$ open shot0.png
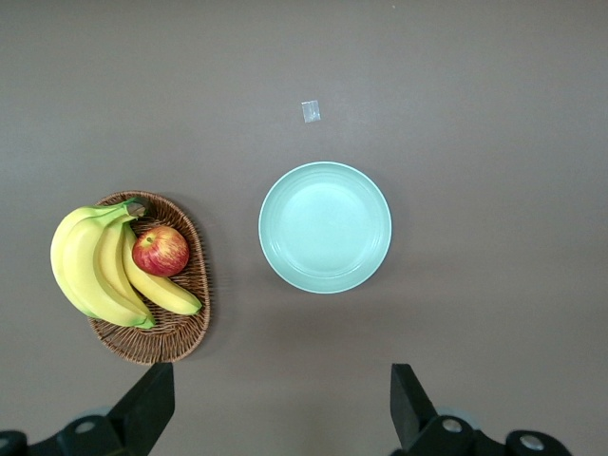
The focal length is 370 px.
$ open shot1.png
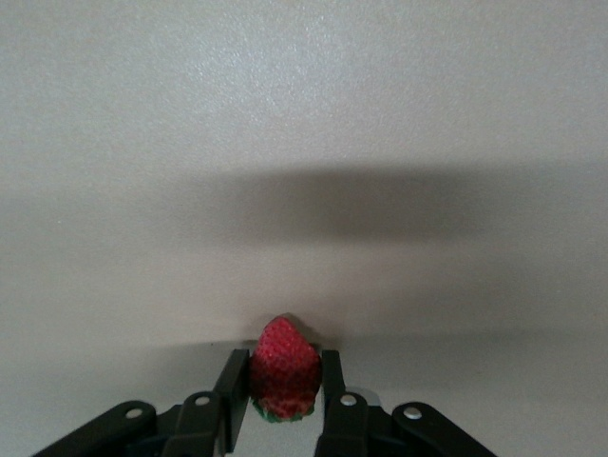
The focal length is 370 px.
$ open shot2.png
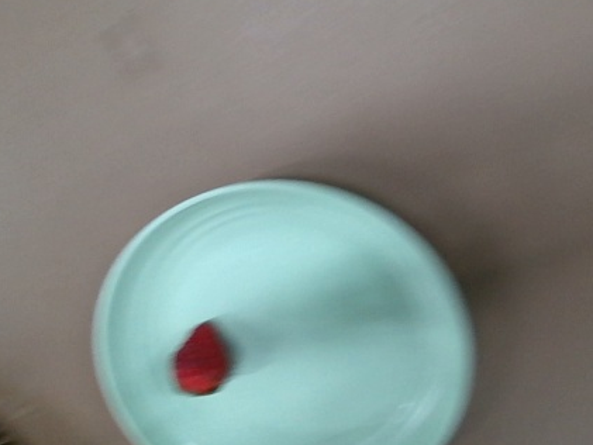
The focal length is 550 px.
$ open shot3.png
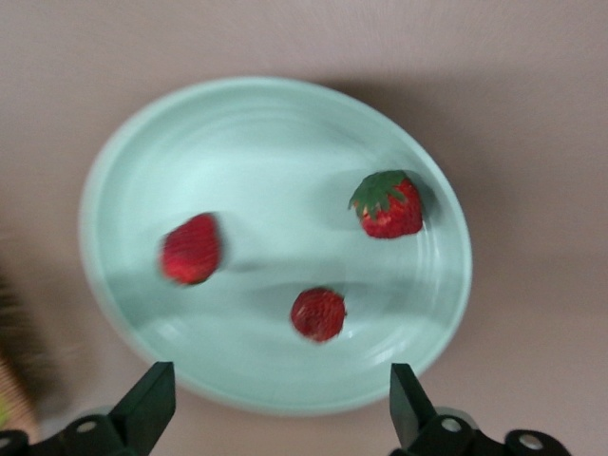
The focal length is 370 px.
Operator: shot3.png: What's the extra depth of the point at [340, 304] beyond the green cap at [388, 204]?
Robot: 0.048 m
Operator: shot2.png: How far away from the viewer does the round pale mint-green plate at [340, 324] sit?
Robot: 0.295 m
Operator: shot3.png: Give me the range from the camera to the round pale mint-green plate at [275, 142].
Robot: 0.176 m
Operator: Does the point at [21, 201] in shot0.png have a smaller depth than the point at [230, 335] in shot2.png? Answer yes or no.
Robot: No
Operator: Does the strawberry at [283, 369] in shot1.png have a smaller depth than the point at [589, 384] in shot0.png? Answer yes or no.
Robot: Yes
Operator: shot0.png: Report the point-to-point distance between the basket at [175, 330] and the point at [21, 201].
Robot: 0.332 m
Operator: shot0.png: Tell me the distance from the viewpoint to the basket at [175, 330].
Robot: 0.596 m
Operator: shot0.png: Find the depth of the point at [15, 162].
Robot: 0.592 m
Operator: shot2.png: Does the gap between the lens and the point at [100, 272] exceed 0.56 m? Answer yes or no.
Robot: No
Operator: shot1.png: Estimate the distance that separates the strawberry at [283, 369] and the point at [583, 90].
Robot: 0.148 m
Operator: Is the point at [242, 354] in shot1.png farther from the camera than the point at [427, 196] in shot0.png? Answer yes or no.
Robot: No
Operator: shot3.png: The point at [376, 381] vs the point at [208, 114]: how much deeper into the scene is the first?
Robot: 0.051 m
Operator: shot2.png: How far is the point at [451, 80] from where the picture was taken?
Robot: 0.262 m
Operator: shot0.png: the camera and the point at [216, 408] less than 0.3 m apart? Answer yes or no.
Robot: No
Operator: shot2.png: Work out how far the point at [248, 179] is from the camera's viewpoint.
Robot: 0.287 m
